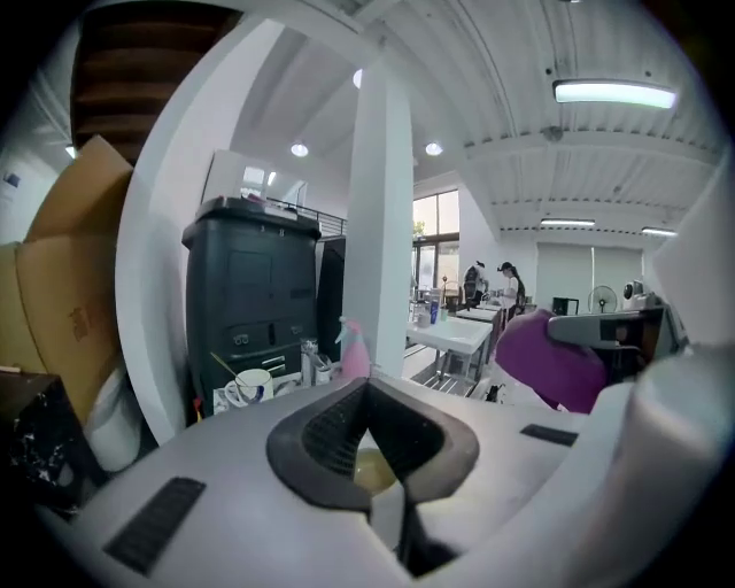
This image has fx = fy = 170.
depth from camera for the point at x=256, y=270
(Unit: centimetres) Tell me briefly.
The point at x=256, y=270 is at a depth of 56.6 cm.
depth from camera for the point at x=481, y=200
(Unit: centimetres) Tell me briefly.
The point at x=481, y=200 is at a depth of 262.1 cm.
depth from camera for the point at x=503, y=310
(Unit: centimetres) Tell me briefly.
The point at x=503, y=310 is at a depth of 252.1 cm.
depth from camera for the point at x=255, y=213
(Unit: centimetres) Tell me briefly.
The point at x=255, y=213 is at a depth of 50.0 cm.
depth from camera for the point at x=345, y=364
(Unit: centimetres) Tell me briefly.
The point at x=345, y=364 is at a depth of 48.3 cm.
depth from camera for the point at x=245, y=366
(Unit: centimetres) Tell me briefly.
The point at x=245, y=366 is at a depth of 54.0 cm.
